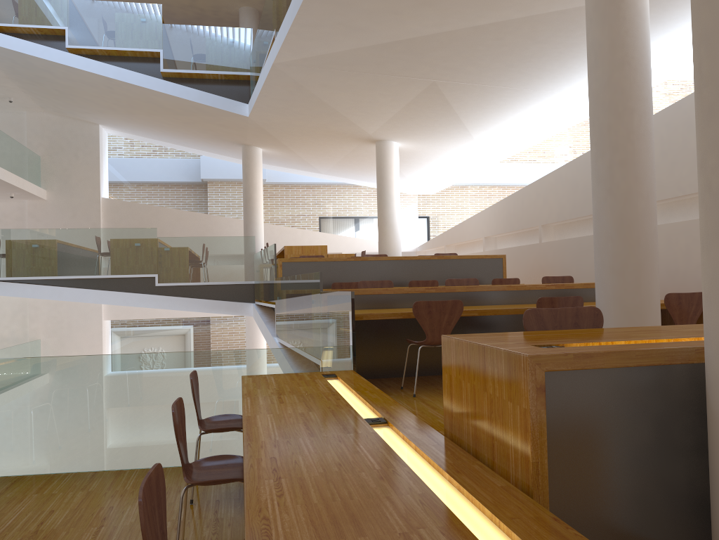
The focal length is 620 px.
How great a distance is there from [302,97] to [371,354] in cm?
490

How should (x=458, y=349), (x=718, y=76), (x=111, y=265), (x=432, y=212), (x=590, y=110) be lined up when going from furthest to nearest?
1. (x=432, y=212)
2. (x=111, y=265)
3. (x=590, y=110)
4. (x=458, y=349)
5. (x=718, y=76)

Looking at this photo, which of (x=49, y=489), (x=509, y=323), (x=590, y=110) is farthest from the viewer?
(x=509, y=323)

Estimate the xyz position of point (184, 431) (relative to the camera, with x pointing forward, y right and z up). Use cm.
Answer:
(283, -80, -73)

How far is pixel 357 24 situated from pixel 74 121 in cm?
1036

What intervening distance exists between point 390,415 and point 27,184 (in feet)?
41.0

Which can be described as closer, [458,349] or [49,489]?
[458,349]

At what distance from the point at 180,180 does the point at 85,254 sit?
17.2ft

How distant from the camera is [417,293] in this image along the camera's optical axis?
5.58 meters

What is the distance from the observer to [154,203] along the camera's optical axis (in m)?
14.9

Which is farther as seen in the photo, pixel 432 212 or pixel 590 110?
pixel 432 212

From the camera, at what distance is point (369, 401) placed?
3122 mm

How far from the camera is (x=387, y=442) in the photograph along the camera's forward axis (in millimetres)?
2392

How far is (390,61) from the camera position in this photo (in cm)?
732

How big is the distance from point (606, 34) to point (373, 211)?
1157cm

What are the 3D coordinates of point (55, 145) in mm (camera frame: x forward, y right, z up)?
(14136, -6910, 2813)

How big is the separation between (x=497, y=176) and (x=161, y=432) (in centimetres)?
837

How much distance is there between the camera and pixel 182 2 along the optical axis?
1329cm

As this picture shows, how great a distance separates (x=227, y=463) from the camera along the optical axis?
114 inches

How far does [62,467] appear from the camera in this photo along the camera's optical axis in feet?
13.5

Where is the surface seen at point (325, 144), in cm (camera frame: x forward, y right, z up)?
(1218, -67, 245)

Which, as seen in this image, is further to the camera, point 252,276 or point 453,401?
point 252,276

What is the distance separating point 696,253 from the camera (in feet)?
20.2
